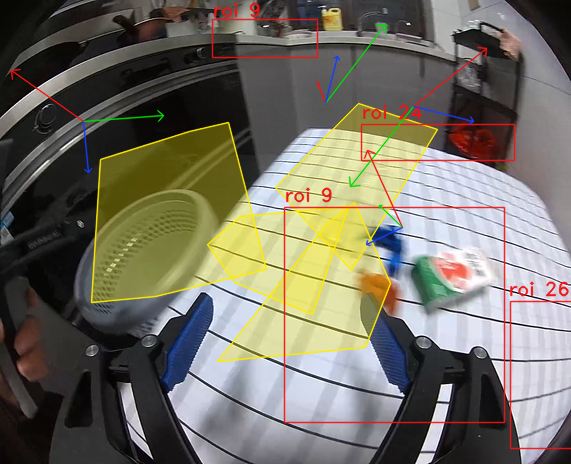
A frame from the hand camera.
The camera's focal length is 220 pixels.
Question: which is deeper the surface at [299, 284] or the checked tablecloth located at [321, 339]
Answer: the surface at [299, 284]

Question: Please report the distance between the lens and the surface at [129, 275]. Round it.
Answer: approximately 36 centimeters

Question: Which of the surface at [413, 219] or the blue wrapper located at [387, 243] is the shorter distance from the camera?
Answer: the blue wrapper located at [387, 243]

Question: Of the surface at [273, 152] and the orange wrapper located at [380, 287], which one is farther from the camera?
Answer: the surface at [273, 152]

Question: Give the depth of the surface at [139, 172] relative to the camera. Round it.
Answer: approximately 42 centimeters

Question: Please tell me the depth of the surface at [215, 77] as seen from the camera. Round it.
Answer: approximately 53 centimeters

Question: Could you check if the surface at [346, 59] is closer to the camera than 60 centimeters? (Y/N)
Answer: N

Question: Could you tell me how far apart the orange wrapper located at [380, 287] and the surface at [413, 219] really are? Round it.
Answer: approximately 14 centimeters

